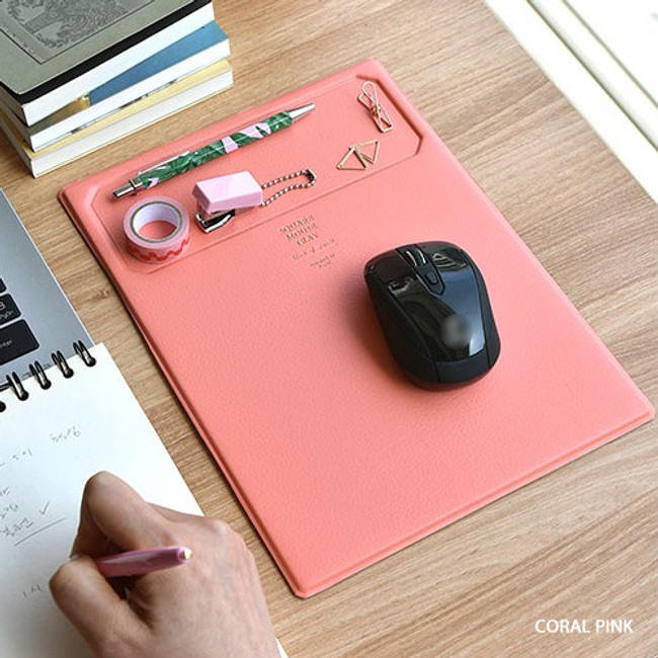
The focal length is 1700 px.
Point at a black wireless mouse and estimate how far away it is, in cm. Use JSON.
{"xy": [434, 313], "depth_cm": 100.6}
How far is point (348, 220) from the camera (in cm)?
109.1
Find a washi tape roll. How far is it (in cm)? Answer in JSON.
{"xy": [157, 230], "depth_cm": 107.8}
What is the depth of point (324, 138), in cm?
112.5
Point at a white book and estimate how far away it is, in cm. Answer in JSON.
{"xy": [121, 98], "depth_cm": 110.6}
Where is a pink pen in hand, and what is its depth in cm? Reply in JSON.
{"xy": [143, 561], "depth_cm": 88.0}
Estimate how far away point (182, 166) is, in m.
1.096
